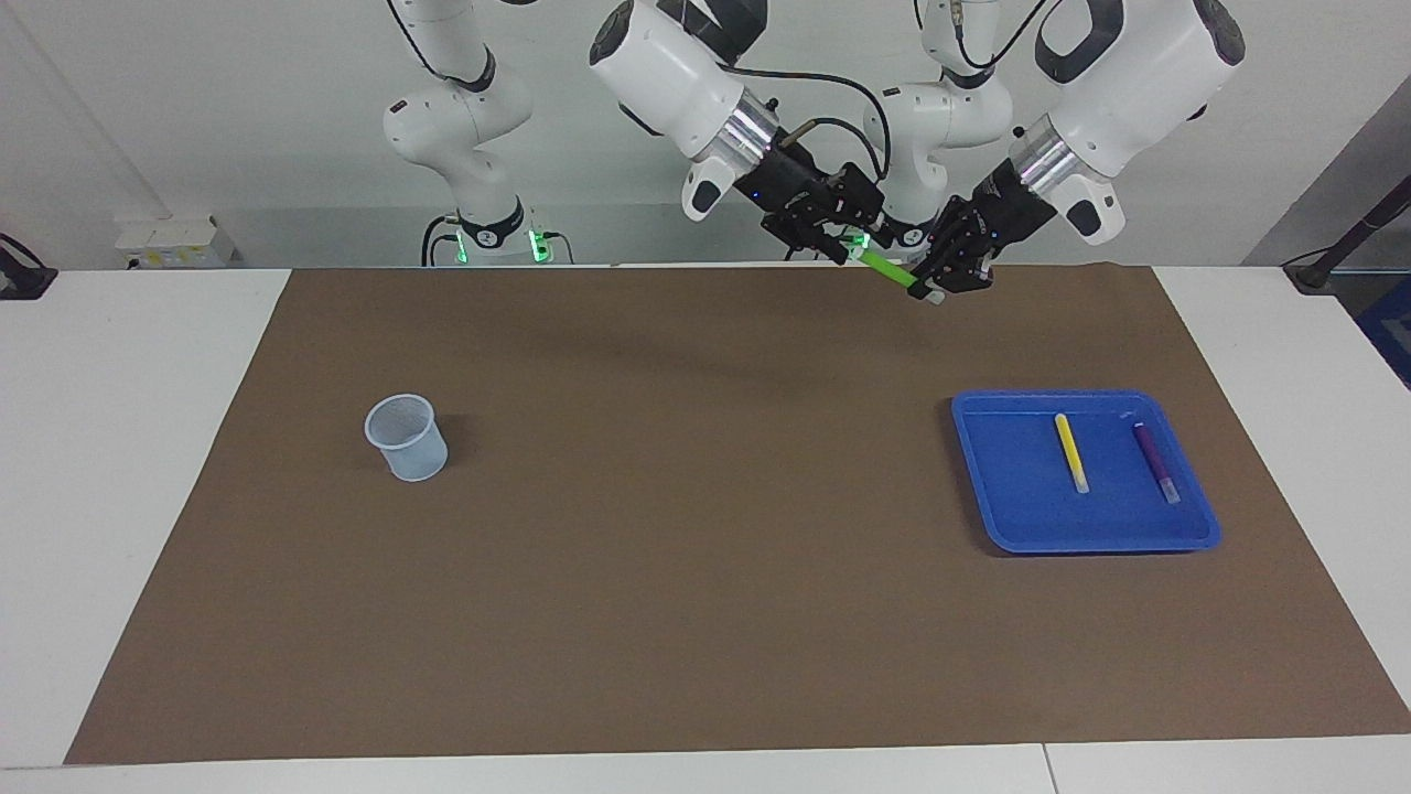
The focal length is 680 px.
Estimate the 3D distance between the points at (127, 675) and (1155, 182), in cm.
245.8
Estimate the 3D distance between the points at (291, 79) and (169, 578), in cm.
120.9
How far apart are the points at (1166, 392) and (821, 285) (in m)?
0.58
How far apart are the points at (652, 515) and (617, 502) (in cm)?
5.4
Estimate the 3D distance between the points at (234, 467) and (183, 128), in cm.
118.0
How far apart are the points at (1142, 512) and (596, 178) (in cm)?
147.2
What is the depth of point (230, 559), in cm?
90.2
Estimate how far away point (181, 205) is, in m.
1.83
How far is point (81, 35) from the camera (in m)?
1.47
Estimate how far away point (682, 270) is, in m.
1.24
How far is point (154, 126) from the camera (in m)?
1.64
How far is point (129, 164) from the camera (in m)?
1.71
